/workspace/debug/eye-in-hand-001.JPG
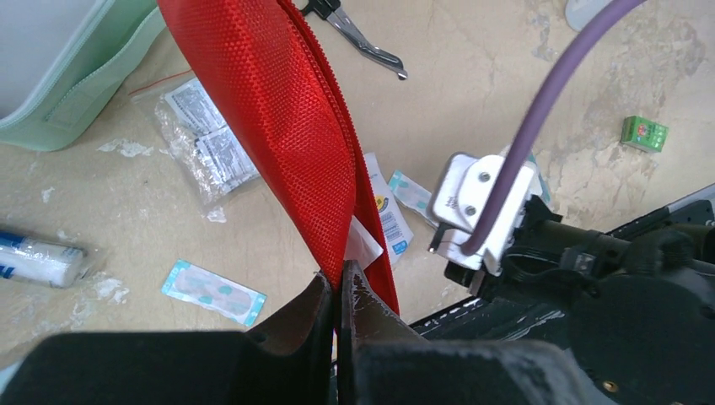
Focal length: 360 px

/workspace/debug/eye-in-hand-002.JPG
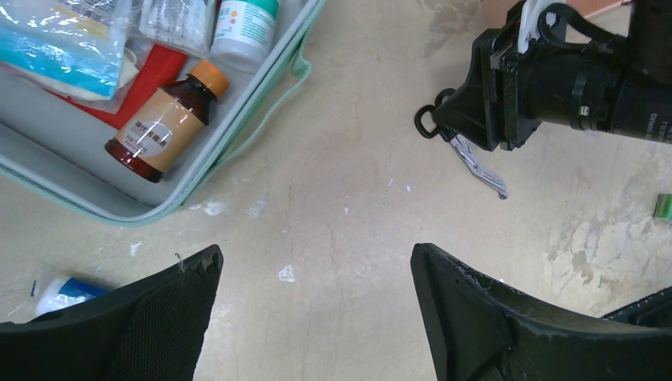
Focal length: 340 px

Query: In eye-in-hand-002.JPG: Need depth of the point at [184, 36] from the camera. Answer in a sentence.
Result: Measured from the camera, the point at [184, 36] is 0.256 m away.
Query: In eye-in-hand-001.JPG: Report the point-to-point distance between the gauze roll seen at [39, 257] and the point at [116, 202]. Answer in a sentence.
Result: The straight-line distance between the gauze roll seen at [39, 257] and the point at [116, 202] is 0.066 m.
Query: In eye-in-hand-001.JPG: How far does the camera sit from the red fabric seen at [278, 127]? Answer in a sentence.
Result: In camera coordinates, the red fabric seen at [278, 127] has a depth of 0.094 m.
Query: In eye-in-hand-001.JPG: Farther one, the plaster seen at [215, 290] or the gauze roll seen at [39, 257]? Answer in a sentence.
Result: Of the plaster seen at [215, 290] and the gauze roll seen at [39, 257], the one with the larger depth is the plaster.
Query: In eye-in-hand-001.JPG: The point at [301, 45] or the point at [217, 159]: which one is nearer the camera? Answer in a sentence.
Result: The point at [301, 45] and the point at [217, 159] differ in depth, and the closer of them is the point at [301, 45].
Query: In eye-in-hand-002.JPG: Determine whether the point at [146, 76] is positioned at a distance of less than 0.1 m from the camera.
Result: No.
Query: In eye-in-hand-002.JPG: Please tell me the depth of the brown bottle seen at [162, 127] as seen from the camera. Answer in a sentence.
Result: The z-distance from the camera to the brown bottle seen at [162, 127] is 0.244 m.
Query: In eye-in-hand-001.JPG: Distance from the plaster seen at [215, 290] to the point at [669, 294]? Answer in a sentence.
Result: The real-world distance between the point at [669, 294] and the plaster seen at [215, 290] is approximately 0.329 m.
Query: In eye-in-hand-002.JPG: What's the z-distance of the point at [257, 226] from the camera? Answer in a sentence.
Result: From the lens, the point at [257, 226] is about 0.317 m away.
